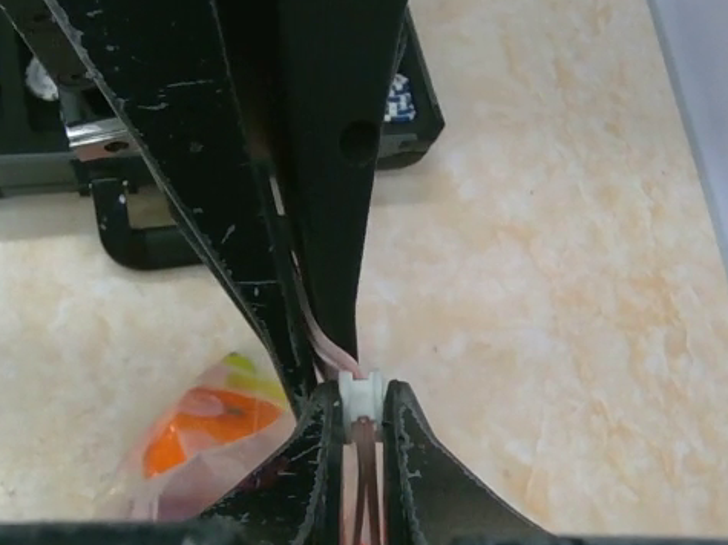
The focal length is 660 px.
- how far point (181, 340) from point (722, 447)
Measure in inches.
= 17.0
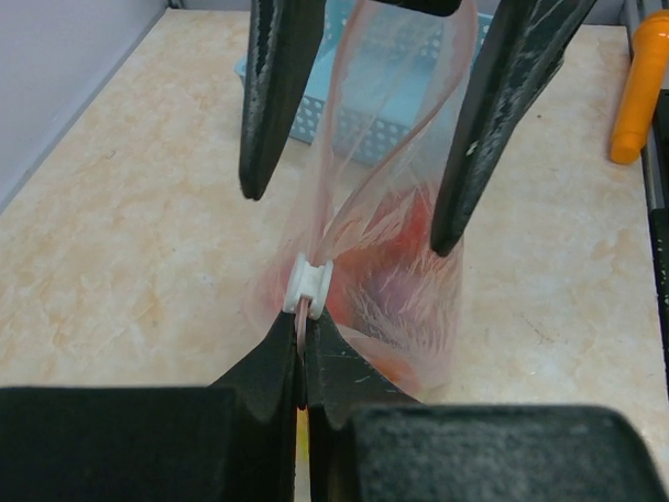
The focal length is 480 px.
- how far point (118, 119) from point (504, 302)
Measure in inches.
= 21.4
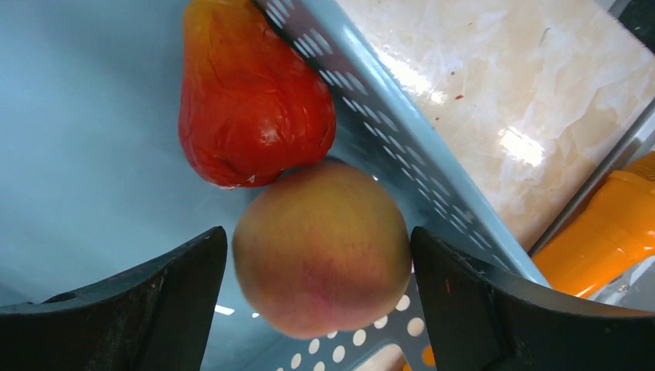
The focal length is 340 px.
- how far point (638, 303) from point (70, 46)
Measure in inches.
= 15.3
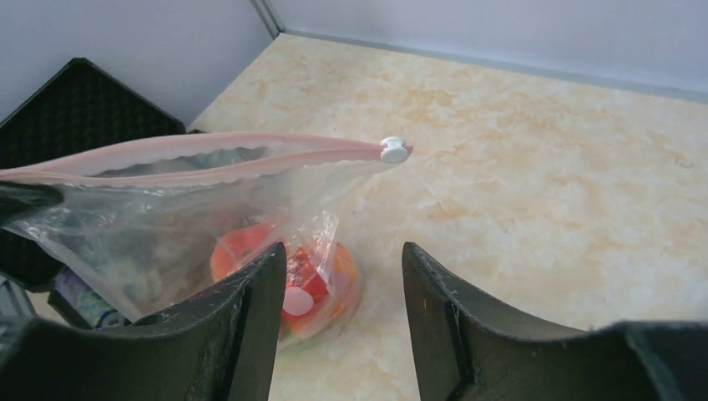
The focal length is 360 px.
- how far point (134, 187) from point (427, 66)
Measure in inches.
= 20.0
